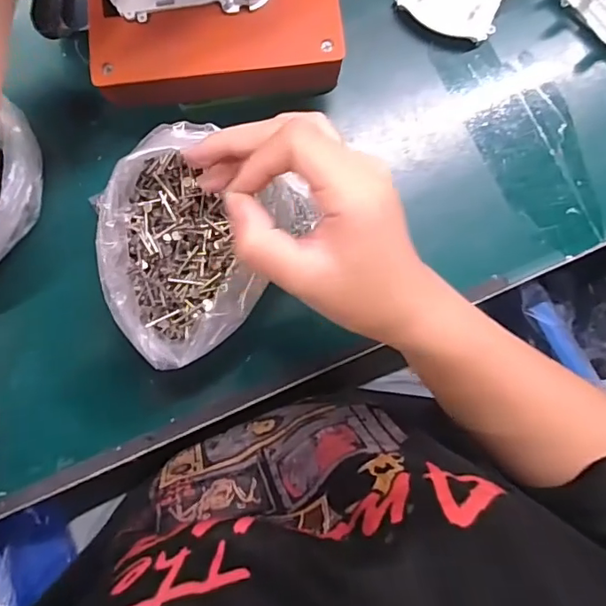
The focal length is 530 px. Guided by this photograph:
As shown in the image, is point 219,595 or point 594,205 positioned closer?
point 219,595

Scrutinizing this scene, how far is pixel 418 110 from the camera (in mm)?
366

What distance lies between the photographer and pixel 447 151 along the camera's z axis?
1.200 ft

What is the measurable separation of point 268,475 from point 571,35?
14.69 inches

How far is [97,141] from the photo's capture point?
0.350 m

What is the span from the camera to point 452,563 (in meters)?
0.231

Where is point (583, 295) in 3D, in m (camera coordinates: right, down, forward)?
(0.274, -0.014, 0.554)

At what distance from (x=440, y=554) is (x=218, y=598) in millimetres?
88

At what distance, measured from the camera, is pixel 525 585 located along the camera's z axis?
8.86 inches

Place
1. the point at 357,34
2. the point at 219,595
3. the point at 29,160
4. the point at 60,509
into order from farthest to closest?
the point at 60,509, the point at 357,34, the point at 29,160, the point at 219,595

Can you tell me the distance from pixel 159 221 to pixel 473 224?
21.4 centimetres

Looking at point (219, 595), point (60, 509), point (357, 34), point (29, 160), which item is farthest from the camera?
point (60, 509)

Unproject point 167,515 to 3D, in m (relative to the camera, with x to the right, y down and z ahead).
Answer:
(-0.082, 0.121, 0.338)

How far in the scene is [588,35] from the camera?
0.372 meters

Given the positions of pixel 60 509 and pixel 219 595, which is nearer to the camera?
pixel 219 595

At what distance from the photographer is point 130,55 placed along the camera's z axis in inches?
11.46

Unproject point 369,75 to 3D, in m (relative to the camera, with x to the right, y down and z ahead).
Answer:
(0.047, -0.167, 0.368)

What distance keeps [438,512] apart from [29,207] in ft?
0.978

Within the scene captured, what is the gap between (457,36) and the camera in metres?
0.358

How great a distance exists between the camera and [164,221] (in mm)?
282

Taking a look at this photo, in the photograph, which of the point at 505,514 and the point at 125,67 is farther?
the point at 125,67

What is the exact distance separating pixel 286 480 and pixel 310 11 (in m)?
0.280

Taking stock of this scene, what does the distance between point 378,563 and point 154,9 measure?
0.304 meters
